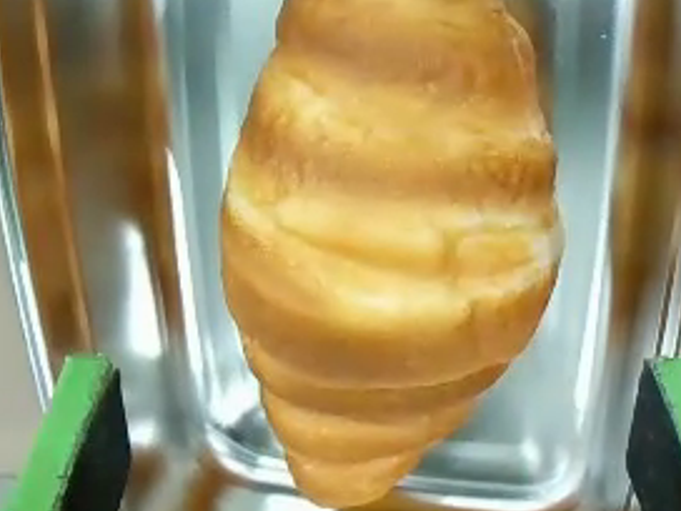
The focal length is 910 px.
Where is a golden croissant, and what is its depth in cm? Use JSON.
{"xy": [391, 186], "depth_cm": 15.9}
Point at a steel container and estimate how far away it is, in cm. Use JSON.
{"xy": [18, 261], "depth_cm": 16.4}
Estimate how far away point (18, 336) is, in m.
0.248
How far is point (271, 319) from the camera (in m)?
0.166
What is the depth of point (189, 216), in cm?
21.4
